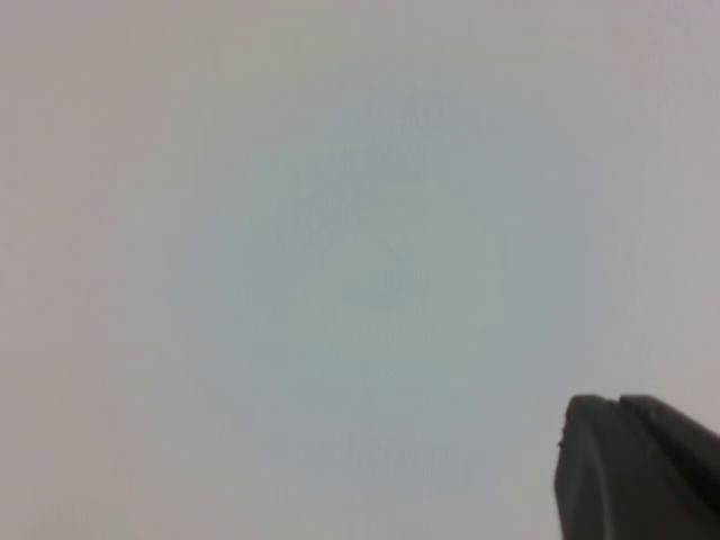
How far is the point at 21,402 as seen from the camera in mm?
499

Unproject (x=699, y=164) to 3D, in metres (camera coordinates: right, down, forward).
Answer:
(0.219, -0.073, 0.448)

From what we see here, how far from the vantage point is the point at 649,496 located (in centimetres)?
8.1

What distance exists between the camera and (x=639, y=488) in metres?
0.083

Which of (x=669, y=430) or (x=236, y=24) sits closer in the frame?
(x=669, y=430)

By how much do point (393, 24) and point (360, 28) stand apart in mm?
21

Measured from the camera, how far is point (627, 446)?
0.307ft

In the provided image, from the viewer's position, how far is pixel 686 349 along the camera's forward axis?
0.469 metres

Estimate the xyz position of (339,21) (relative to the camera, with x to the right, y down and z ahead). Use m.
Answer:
(-0.015, -0.165, 0.443)

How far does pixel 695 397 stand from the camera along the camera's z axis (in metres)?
0.475

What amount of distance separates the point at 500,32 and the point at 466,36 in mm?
21

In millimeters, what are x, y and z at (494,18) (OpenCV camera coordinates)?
(84, -165, 437)

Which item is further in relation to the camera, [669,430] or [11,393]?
[11,393]

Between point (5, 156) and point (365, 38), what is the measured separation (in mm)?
255

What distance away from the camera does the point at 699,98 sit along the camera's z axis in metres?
0.441

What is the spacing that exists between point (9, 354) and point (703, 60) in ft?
1.671

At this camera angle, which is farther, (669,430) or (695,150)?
(695,150)

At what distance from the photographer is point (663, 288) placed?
0.463 metres

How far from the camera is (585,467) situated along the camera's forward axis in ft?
0.335

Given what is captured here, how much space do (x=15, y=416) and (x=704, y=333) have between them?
48.9 cm
